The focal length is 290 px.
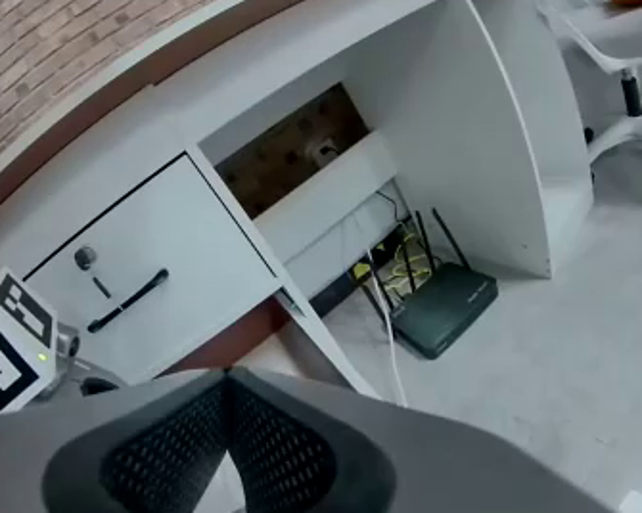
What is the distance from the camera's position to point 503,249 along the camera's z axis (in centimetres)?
68.9

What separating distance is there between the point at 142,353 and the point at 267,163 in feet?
2.219

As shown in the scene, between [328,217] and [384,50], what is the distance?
1.443 feet

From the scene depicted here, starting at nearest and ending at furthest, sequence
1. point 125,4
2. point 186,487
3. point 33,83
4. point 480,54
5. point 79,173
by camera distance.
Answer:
point 186,487 < point 79,173 < point 480,54 < point 33,83 < point 125,4

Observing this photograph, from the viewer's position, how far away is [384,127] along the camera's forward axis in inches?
29.66

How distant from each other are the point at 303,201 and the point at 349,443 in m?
0.742

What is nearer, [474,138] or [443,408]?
[474,138]

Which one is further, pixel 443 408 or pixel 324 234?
pixel 324 234

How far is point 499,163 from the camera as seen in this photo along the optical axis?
544mm

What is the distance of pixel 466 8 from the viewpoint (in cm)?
36.7

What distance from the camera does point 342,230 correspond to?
92.9cm

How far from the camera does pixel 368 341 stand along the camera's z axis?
32.46 inches

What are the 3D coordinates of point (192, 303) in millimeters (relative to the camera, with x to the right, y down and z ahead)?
(-145, 57, 312)

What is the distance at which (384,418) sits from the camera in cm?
7.6

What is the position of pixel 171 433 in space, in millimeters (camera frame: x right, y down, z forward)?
(-36, 48, 64)

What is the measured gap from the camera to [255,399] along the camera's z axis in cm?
8.3

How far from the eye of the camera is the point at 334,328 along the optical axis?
91.7 cm

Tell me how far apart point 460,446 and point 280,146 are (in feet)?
2.892

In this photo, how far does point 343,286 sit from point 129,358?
76.9 centimetres

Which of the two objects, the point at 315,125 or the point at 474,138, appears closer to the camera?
the point at 474,138

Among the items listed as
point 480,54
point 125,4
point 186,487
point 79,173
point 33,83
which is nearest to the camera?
point 186,487

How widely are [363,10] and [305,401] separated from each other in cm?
43.5

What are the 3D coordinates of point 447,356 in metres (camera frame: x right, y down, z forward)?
(0.302, 0.233, 0.686)
